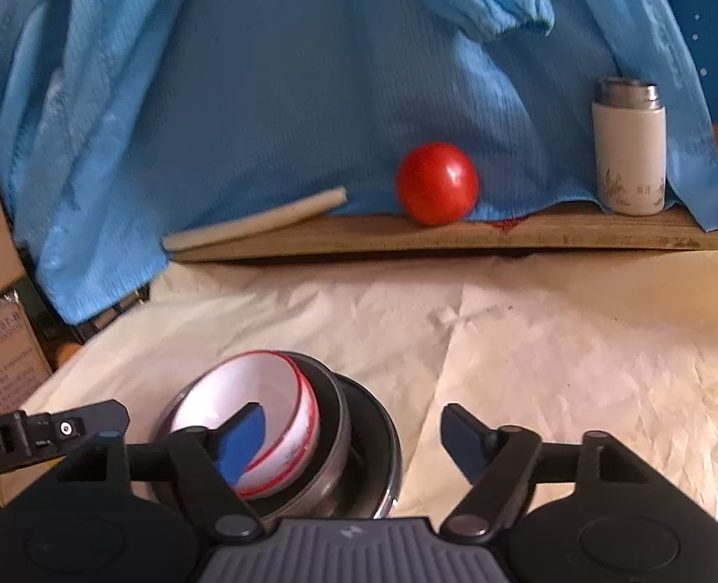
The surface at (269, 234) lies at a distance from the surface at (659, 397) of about 387 mm.
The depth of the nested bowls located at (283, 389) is 197 mm.
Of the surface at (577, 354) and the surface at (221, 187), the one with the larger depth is the surface at (221, 187).
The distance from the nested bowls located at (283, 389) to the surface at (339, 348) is 134 mm.
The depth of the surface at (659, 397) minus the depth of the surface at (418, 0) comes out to -48 mm.
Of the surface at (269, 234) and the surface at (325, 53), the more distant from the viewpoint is the surface at (269, 234).
